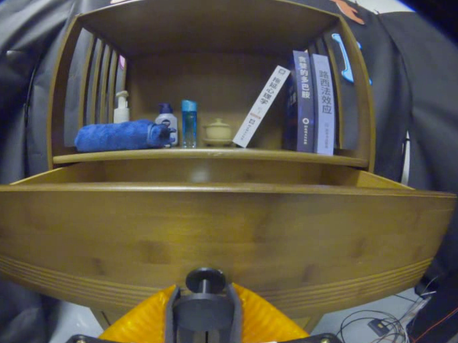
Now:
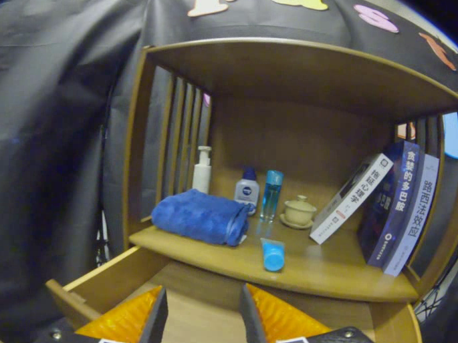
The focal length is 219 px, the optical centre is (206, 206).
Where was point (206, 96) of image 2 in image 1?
[122, 58]
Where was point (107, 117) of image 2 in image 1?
[29, 95]
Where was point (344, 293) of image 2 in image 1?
[284, 156]
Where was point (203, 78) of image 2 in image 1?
[120, 38]
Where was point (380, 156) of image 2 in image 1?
[277, 67]
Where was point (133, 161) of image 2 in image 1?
[60, 86]
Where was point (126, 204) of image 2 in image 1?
[52, 122]
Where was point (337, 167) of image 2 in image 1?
[246, 97]
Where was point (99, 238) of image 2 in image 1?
hidden
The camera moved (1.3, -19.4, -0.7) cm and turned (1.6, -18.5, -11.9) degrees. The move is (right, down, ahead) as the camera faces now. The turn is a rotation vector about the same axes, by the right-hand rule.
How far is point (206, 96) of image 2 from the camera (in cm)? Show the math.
In image 1: (122, 58)
Lens distortion: too large to triangulate
Depth ≈ 55.5 cm
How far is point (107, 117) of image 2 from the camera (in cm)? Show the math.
In image 1: (29, 95)
Lens distortion: too large to triangulate
Depth ≈ 67.5 cm
